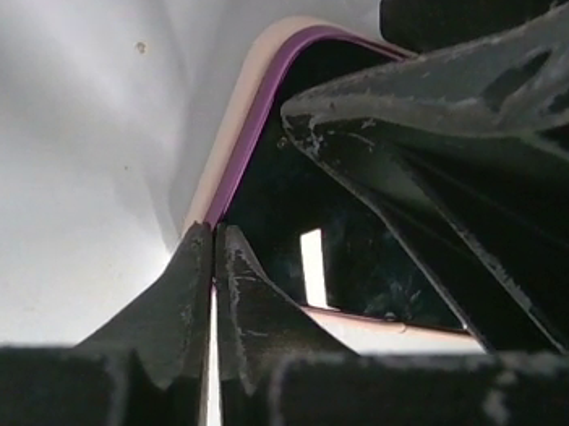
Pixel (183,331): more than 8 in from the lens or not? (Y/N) N
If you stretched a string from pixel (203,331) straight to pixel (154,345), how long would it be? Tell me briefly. Roughly 0.4 in.
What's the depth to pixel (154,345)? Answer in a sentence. I'd estimate 3.1 in.
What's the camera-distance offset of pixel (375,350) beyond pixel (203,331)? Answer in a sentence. It's 4.2 in farther away.
